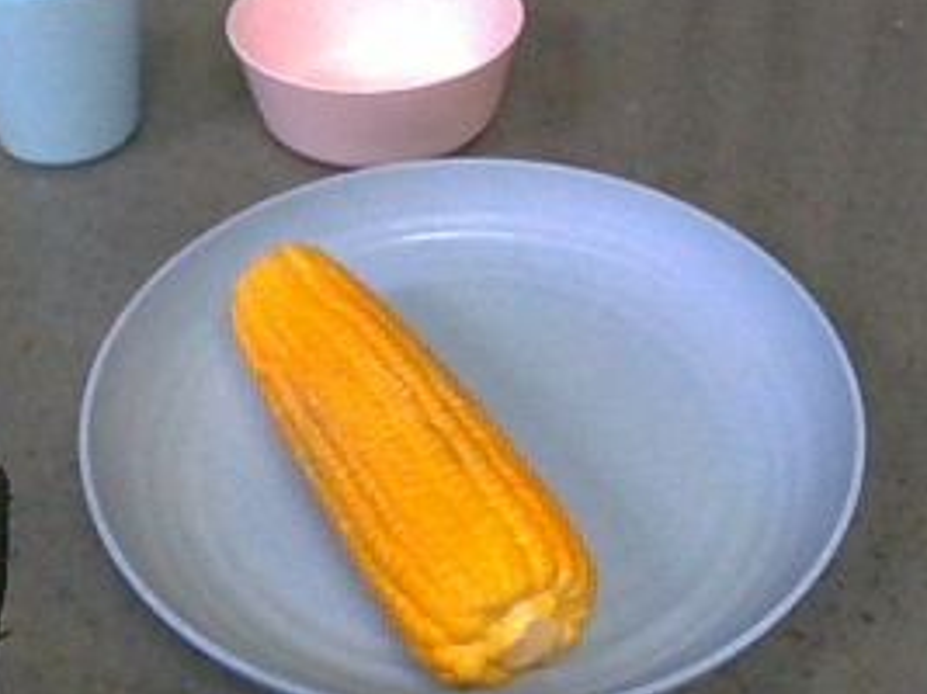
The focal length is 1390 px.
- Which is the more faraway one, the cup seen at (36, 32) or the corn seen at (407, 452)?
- the cup
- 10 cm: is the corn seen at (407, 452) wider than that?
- no
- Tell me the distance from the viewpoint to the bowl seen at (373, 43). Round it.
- Maybe 61 cm.
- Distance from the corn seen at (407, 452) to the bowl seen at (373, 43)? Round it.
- It comes to 29 cm.
